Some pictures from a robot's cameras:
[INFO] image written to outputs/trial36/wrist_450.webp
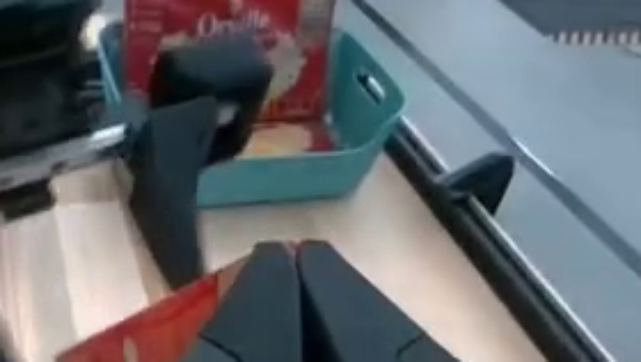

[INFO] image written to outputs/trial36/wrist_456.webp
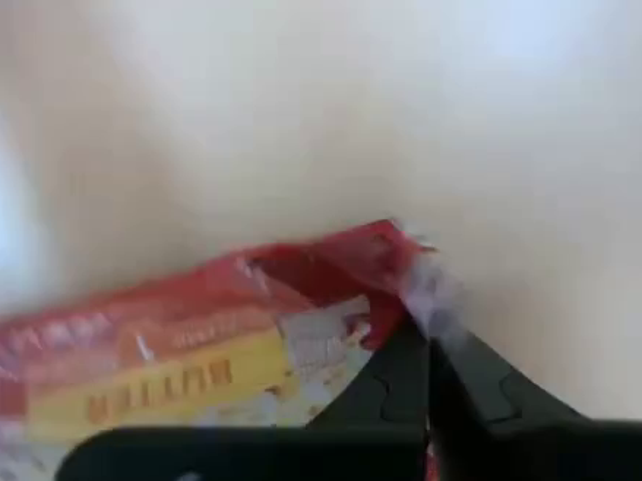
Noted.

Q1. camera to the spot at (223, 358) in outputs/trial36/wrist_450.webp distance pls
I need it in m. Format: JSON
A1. {"estimate_m": 0.07}

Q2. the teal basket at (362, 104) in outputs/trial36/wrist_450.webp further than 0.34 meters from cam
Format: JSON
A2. {"estimate": true}

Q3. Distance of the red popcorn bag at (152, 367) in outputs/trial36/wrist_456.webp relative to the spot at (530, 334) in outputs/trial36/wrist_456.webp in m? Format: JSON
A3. {"estimate_m": 0.10}

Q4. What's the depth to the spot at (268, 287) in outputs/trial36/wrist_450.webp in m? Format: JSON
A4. {"estimate_m": 0.09}

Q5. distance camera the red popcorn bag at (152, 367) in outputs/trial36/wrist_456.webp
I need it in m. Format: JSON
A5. {"estimate_m": 0.12}

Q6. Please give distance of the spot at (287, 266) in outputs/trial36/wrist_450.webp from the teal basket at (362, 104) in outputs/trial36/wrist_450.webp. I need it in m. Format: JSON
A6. {"estimate_m": 0.47}

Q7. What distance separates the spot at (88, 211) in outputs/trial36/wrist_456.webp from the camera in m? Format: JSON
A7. {"estimate_m": 0.13}

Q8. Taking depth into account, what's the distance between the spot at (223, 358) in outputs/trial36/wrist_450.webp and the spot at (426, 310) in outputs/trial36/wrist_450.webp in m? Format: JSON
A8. {"estimate_m": 0.42}

